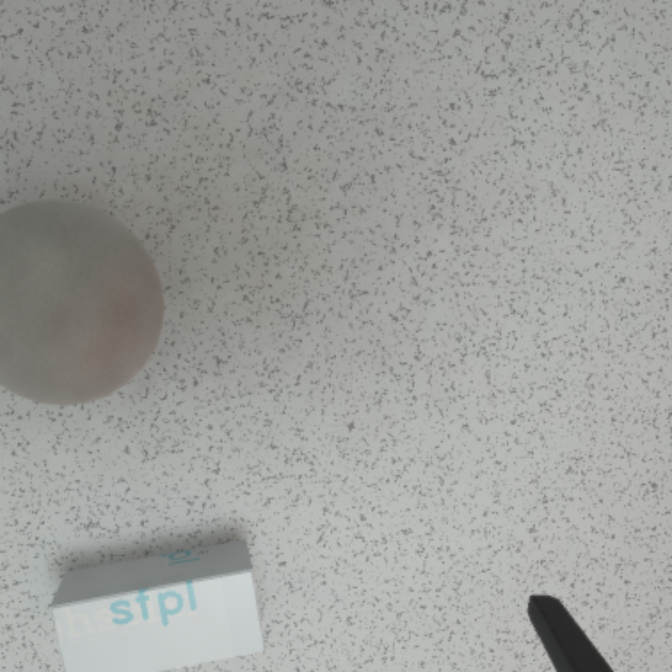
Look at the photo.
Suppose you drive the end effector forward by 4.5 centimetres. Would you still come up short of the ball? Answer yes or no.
yes
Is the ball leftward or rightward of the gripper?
left
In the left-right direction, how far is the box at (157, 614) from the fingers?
left 2.8 centimetres
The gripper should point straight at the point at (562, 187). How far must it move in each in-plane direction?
right 11.9 centimetres, then up 5.3 centimetres
